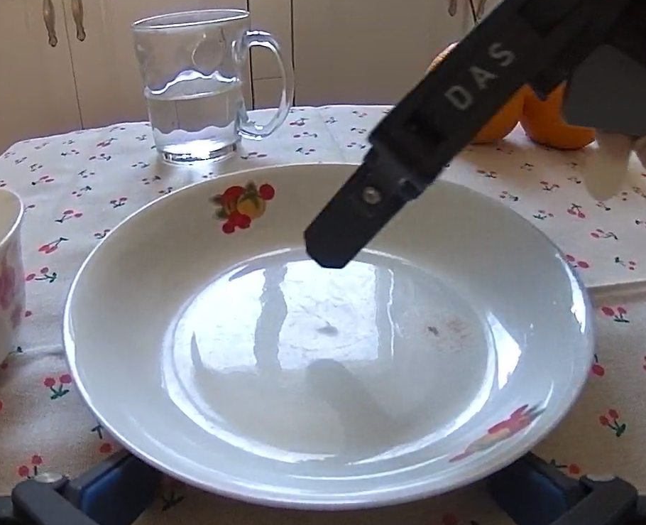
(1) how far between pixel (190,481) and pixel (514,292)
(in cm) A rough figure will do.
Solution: Going straight from pixel (190,481) to pixel (514,292) covers 14 centimeters.
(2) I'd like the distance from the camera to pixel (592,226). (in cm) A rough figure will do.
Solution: The z-distance from the camera to pixel (592,226) is 28 centimeters.
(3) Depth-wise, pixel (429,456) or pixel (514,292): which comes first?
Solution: Weighing pixel (429,456) against pixel (514,292) for camera distance, the nearer is pixel (429,456).
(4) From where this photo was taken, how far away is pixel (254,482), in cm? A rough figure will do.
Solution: The range from the camera to pixel (254,482) is 12 centimeters.
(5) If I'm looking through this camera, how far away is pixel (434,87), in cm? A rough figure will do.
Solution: The estimated depth of pixel (434,87) from the camera is 12 centimeters.
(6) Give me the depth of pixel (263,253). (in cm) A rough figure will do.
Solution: From the viewpoint of this photo, pixel (263,253) is 24 centimeters away.
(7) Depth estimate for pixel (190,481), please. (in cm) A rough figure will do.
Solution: The camera depth at pixel (190,481) is 11 centimeters.
